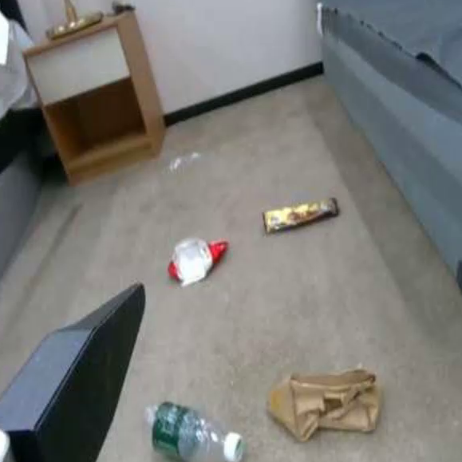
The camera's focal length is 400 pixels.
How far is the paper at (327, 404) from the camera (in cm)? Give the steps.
Real size ≈ 17.9 cm
Edge pixels: (268, 410), (380, 400)
Apparent size = √((380 − 268)² + (410 − 400)²) = 112 px
Depth = focal length × real size ÷ apparent size = 400 × 17.9 ÷ 112 = 63.9 cm
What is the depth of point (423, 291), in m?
0.78
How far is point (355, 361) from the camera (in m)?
0.70
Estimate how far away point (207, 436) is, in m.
0.64
